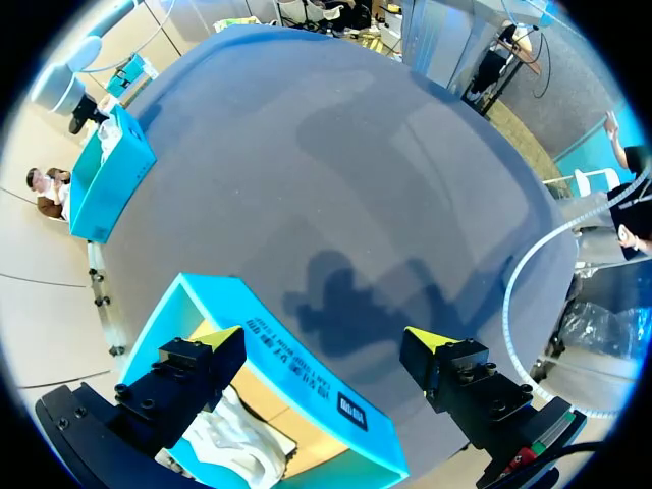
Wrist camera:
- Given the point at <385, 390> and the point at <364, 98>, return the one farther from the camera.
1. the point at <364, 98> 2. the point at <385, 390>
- 1. the point at <364, 98>
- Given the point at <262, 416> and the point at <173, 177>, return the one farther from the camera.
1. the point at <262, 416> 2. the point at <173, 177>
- 2. the point at <173, 177>
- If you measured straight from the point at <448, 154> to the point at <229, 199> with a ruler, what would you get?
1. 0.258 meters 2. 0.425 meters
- 2. 0.425 meters
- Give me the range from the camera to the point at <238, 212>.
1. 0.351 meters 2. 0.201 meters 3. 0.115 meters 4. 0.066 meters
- 1. 0.351 meters
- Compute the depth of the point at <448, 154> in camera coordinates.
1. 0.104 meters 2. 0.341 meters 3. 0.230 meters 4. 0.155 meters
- 2. 0.341 meters
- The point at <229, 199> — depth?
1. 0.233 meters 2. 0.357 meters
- 2. 0.357 meters
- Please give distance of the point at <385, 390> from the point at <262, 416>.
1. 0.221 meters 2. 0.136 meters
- 1. 0.221 meters
